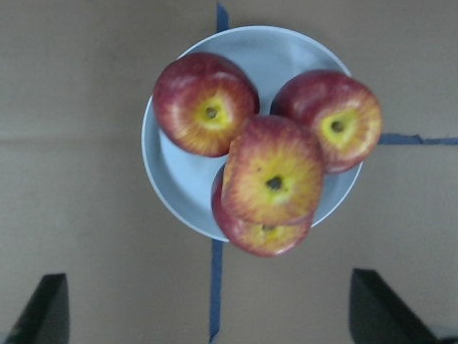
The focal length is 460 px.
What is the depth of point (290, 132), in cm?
28.0
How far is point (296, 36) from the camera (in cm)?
35.4
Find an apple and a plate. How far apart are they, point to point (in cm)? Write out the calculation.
Apple: at (204, 95), depth ≈ 31.0 cm
Plate: at (271, 53), depth ≈ 36.8 cm
Offset across the image ≈ 6.7 cm
Depth offset = 36.8 − 31.0 = 5.8 cm
Straight-line distance = √(offset across the image² + depth offset²) = √(6.7² + 5.8²) = 8.9 cm
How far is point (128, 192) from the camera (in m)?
0.398
